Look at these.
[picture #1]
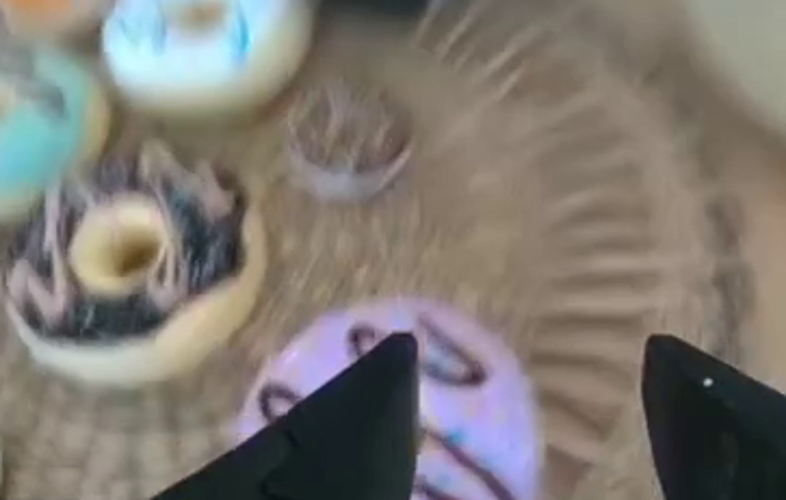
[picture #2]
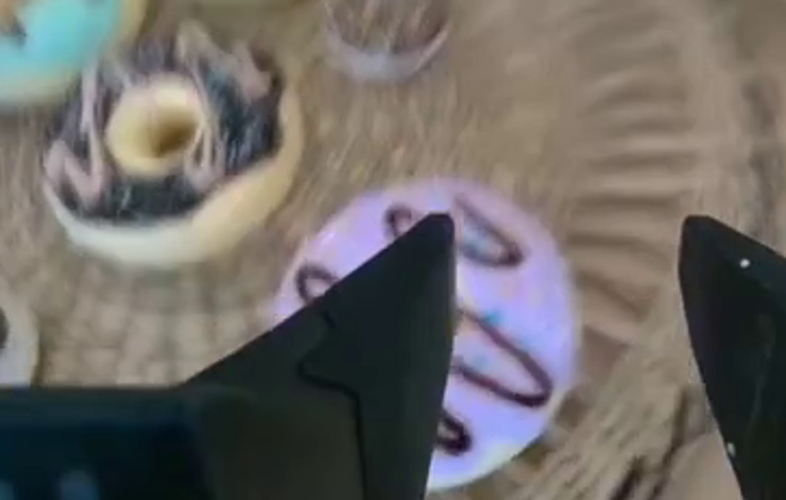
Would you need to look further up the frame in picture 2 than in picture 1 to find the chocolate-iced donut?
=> yes
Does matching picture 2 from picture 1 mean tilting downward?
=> yes
